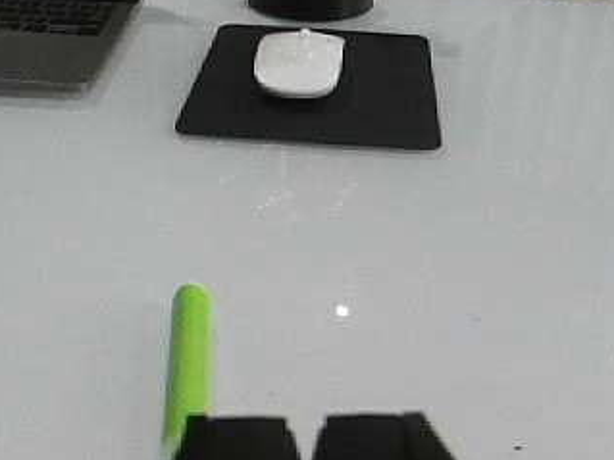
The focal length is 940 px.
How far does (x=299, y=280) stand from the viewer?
448 millimetres

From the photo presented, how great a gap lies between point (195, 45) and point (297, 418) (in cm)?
41.3

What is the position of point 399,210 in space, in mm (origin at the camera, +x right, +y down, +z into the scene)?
(50, -10, 507)

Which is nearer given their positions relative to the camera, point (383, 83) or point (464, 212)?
point (464, 212)

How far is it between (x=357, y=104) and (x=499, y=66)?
5.48 inches

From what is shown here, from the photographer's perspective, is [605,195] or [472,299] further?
[605,195]

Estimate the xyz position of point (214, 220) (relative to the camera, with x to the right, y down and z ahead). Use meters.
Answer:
(-0.048, -0.005, 0.493)

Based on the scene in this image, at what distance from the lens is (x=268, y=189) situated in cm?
52.3

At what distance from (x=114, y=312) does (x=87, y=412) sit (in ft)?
0.213

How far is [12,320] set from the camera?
0.413 metres

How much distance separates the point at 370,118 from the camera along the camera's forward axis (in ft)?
1.973

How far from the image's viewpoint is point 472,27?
76.7 centimetres

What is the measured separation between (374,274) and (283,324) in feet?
0.194

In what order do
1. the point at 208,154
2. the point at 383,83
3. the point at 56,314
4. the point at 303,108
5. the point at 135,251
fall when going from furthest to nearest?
the point at 383,83 > the point at 303,108 > the point at 208,154 > the point at 135,251 > the point at 56,314

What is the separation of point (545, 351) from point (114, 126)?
310 millimetres

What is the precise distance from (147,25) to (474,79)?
262 mm

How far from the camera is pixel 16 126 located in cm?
57.9

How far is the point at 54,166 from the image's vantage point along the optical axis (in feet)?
1.764

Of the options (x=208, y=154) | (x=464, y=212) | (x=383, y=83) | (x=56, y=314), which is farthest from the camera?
(x=383, y=83)

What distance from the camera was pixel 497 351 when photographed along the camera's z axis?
1.329 feet

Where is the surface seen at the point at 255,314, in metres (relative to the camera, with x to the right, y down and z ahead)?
(-0.023, 0.038, 0.423)

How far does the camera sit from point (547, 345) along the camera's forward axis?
41.0cm

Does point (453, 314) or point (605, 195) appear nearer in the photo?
point (453, 314)
